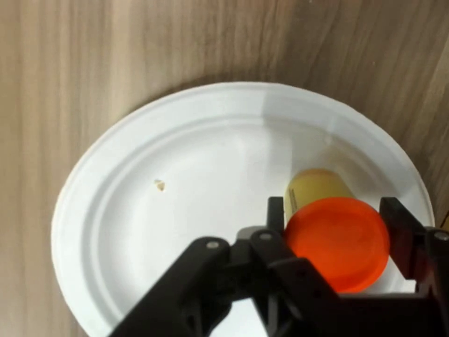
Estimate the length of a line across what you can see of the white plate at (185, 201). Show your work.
Physical span ≈ 18.7 cm
Edge pixels: (52, 244), (385, 132)
Span in pixels = √((385 - 52)² + (244 - 132)²) = 351 px
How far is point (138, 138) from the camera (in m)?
0.169
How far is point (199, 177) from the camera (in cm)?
19.5
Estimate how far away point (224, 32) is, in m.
0.166
